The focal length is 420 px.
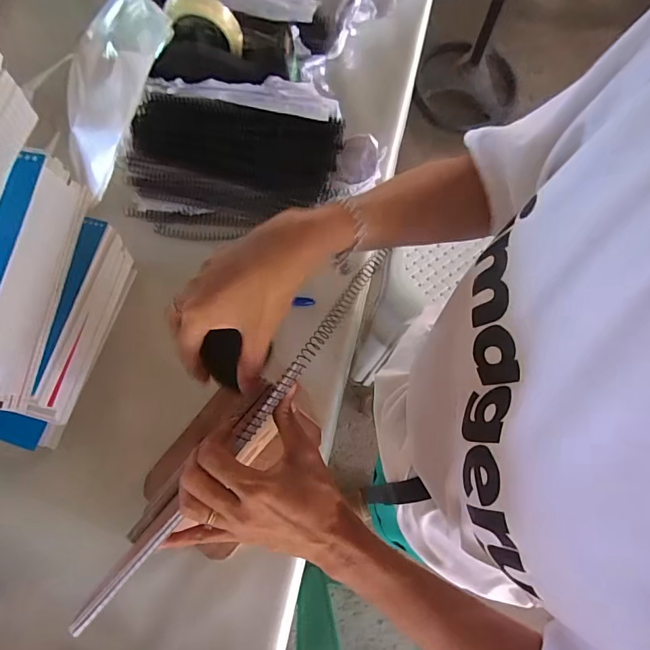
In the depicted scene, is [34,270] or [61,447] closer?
[34,270]

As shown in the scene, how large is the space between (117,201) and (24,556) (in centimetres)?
46.2

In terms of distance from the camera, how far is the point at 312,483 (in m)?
0.30

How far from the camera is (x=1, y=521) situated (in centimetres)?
47.3

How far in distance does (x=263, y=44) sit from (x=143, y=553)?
0.61 meters

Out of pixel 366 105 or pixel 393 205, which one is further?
pixel 366 105

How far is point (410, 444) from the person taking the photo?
0.39 metres

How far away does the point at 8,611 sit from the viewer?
43.7cm

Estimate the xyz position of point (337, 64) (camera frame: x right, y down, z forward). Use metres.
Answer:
(0.019, -0.371, 0.668)

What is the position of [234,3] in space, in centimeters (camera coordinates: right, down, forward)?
(-12.5, -43.9, 65.0)

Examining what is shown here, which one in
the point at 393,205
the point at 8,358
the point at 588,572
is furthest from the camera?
the point at 8,358

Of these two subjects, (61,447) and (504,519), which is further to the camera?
(61,447)

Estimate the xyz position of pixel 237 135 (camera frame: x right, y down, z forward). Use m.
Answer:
(-0.117, -0.249, 0.609)

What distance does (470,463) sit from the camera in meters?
0.26

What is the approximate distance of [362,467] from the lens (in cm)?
123.3

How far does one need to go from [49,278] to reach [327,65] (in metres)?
0.49

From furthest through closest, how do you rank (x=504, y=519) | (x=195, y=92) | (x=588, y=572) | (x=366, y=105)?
(x=366, y=105) → (x=195, y=92) → (x=504, y=519) → (x=588, y=572)

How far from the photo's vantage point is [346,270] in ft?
1.17

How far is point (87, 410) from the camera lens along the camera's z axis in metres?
0.50

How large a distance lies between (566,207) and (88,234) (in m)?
0.44

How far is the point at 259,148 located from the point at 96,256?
0.882ft

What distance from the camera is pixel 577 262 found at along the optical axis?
0.742ft

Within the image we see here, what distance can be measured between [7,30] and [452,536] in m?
0.95
